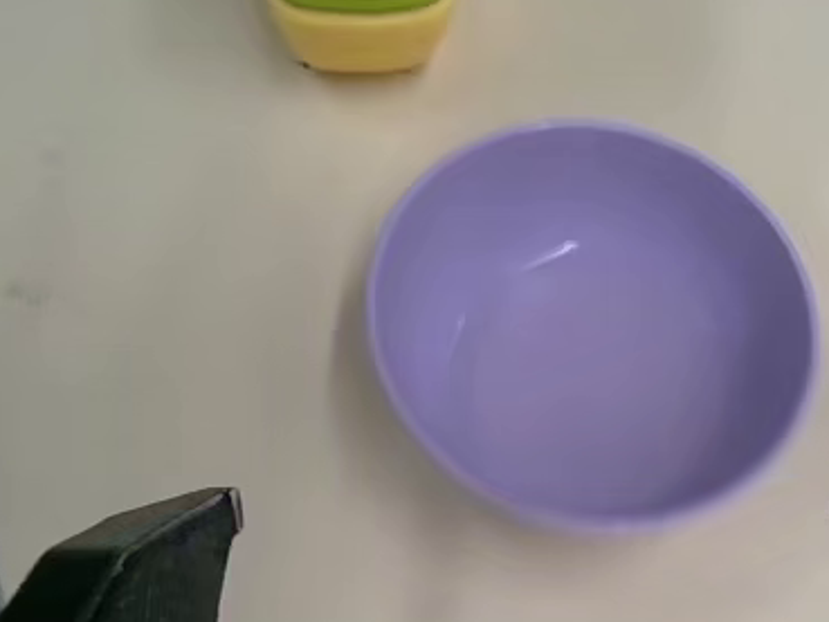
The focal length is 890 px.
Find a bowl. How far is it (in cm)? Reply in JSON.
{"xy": [589, 328], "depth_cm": 28.2}
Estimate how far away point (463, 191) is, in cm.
27.1
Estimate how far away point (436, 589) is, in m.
0.25
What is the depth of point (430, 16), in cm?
29.2
